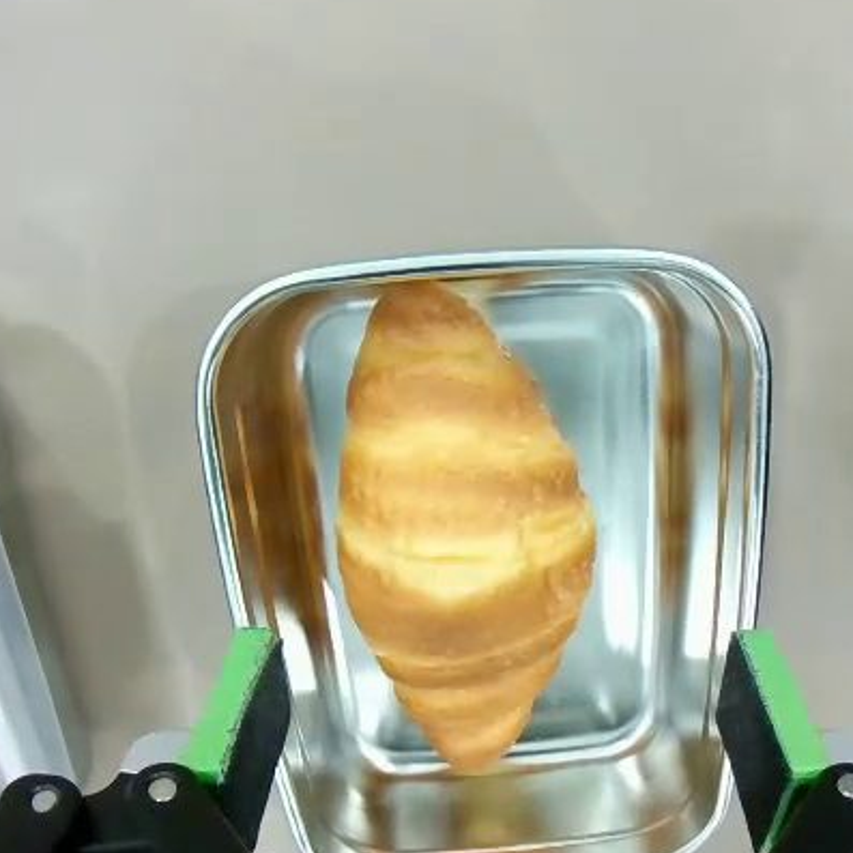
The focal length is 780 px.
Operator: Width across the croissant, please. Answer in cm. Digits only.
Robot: 6.5
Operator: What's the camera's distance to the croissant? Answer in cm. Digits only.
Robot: 18.2
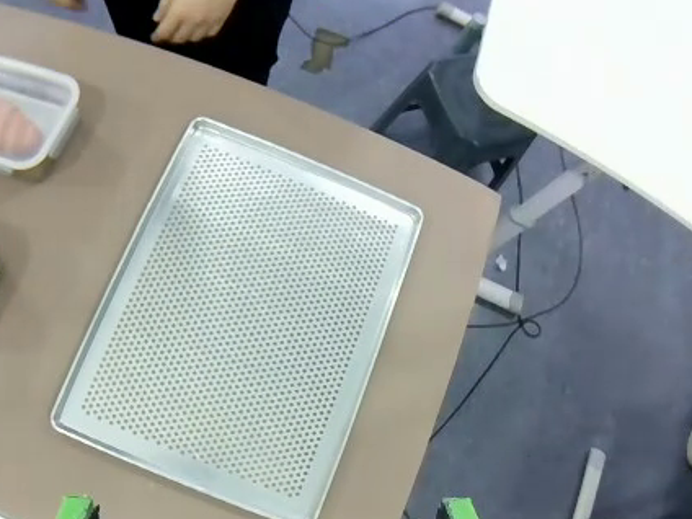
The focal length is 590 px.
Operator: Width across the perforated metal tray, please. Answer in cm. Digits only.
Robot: 30.9
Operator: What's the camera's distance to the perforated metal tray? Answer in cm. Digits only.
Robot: 65.9
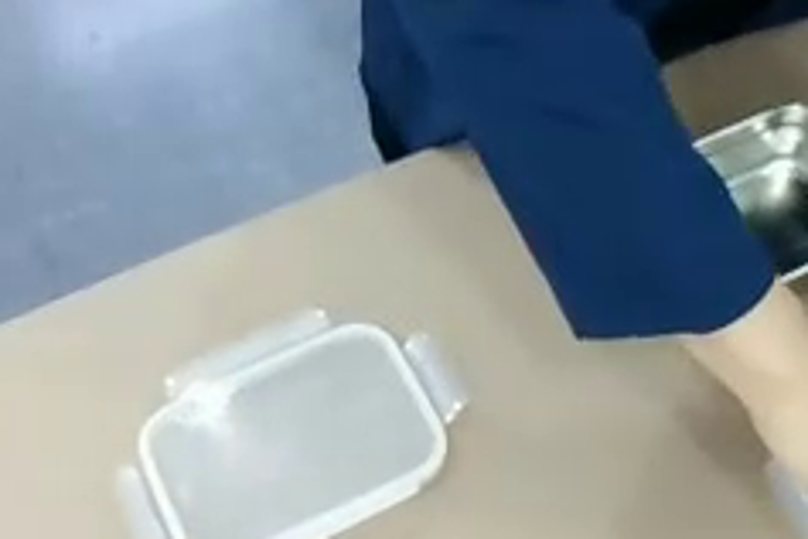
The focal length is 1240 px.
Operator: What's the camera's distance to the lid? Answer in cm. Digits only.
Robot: 79.6
